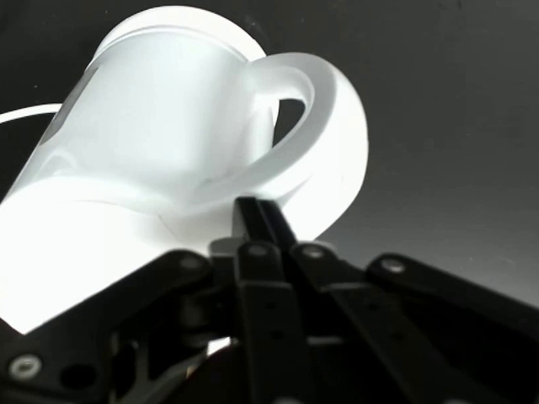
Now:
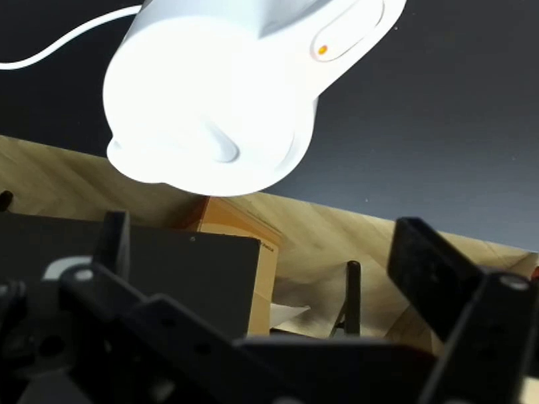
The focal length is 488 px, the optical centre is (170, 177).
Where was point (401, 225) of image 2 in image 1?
on the gripper
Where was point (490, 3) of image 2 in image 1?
[437, 133]
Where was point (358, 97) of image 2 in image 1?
hidden
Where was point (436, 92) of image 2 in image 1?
[382, 216]
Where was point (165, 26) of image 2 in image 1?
[64, 182]
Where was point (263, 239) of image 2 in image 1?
hidden
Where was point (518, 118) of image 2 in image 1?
[464, 247]
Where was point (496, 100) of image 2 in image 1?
[442, 228]
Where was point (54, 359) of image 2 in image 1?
on the gripper
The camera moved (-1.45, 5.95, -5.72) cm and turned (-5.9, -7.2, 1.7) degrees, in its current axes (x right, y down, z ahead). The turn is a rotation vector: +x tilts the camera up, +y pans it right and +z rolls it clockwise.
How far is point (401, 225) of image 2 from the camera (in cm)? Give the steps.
Match in image 1: it moves with the camera, so can't triangulate
Estimated depth ≈ 15.4 cm
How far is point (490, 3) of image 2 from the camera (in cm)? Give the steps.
Match in image 1: (437, 133)
Lens distortion: small
With the camera's turn undone = (437, 133) rotated by (5.9, 7.2, -1.7) degrees = (526, 66)
Disparity in y = 66 - 3 = 63 px
Pixels from centre = 66 - 177 = -111 px
Depth = (focal length · move down - pixels from centre · move ahead) / disparity = (488 · 5.95 - (-111) · (-5.72)) / 63 = (2903.6 - 634.92) / 63 = 2268.68 / 63 = 36.0 cm
